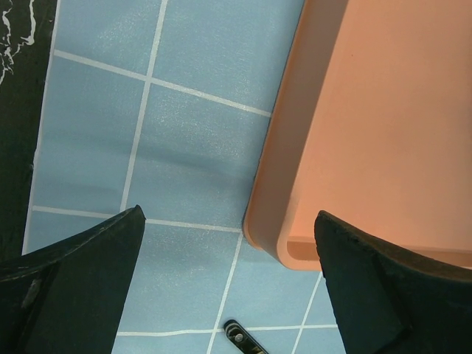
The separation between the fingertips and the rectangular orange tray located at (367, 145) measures 119 mm.
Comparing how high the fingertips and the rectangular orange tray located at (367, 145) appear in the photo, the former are lower.
